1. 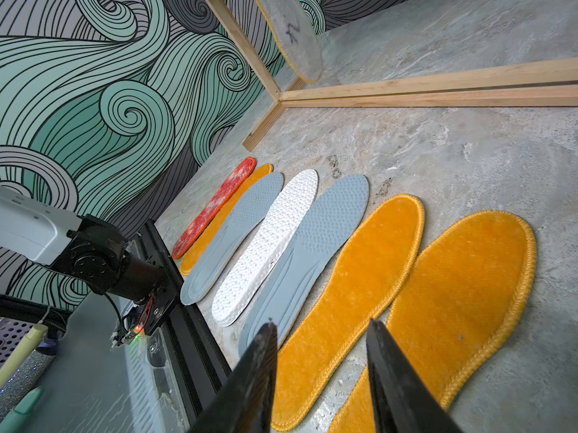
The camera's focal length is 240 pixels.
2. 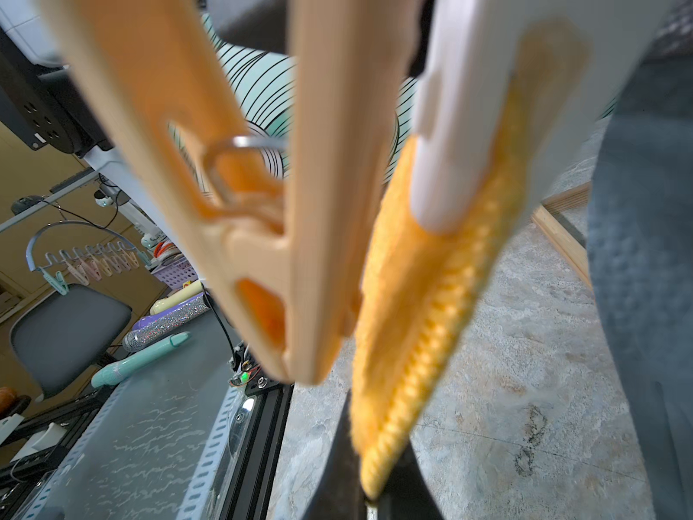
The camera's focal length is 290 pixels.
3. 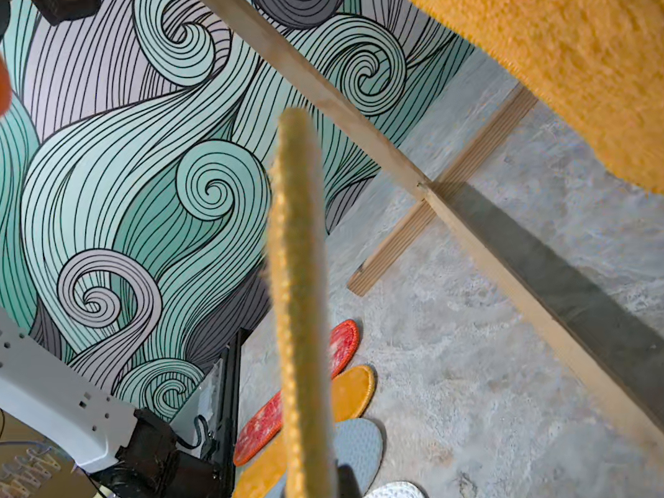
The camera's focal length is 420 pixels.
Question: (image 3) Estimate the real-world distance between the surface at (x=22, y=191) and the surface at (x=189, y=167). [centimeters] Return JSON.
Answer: {"answer_cm": 26.3}

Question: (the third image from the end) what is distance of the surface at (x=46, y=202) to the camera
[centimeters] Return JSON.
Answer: {"answer_cm": 65.5}

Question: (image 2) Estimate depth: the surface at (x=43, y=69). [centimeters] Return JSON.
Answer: {"answer_cm": 29.1}

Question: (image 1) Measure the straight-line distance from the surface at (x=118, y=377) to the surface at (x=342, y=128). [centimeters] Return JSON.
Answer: {"answer_cm": 51.7}

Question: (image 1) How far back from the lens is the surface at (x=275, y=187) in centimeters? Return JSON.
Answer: {"answer_cm": 42.5}

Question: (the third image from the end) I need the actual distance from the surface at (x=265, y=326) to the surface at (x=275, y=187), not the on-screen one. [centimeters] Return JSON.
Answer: {"answer_cm": 34.5}

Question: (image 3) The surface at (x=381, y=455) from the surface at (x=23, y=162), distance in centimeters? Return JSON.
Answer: {"answer_cm": 66.0}

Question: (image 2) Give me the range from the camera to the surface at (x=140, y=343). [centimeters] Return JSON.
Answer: {"answer_cm": 85.0}

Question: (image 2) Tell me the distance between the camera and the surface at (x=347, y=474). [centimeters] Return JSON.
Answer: {"answer_cm": 7.1}

